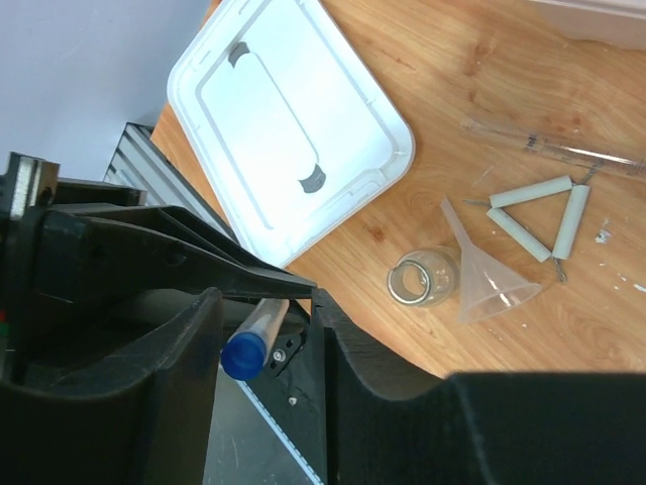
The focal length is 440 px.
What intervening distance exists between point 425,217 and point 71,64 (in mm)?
449

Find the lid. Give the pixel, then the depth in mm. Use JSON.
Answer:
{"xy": [289, 121], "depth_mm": 457}

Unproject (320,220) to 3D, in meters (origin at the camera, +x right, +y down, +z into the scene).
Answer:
(-0.003, -0.022, 0.439)

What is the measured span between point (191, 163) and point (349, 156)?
232 millimetres

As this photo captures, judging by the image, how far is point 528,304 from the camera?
35.3cm

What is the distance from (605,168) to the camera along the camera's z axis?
0.315 m

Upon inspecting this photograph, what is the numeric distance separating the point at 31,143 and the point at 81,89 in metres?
0.096

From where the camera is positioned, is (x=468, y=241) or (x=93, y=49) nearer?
(x=468, y=241)

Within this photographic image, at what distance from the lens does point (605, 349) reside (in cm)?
32.9

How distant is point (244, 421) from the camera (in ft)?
1.669

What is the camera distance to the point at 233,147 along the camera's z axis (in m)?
0.501

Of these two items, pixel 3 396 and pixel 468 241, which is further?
pixel 468 241

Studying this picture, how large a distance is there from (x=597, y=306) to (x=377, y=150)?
8.24 inches

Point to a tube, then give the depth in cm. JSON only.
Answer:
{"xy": [246, 353], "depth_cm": 12.6}

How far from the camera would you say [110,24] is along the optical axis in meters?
0.494

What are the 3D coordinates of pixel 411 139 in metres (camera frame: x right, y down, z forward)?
(0.075, -0.088, 0.379)

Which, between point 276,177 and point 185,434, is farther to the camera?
point 276,177

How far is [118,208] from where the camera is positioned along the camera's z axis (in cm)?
14.7

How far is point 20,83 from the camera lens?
466 mm
